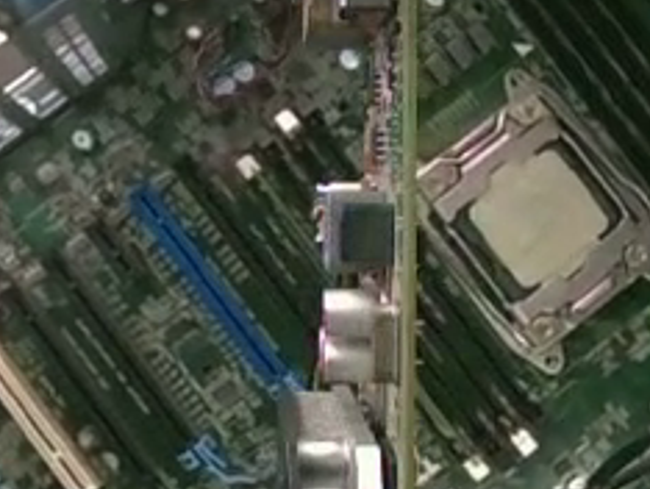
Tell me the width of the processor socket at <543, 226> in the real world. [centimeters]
7.6 centimetres
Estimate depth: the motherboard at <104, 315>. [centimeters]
41.6 centimetres
